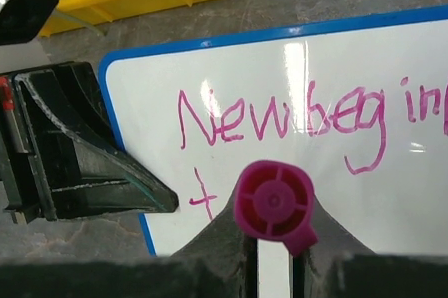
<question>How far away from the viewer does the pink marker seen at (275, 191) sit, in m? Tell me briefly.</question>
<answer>Looking through the camera, the pink marker seen at (275, 191) is about 0.081m away.</answer>
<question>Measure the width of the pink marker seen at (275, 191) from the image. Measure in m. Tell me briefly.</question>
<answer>The estimated width of the pink marker seen at (275, 191) is 0.016m.</answer>
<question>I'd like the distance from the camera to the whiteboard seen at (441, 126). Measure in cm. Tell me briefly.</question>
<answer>Seen from the camera, the whiteboard seen at (441, 126) lies at a depth of 17.4cm.</answer>
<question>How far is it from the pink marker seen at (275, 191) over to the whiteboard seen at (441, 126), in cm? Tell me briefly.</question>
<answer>From the pink marker seen at (275, 191) to the whiteboard seen at (441, 126) it is 11.9cm.</answer>
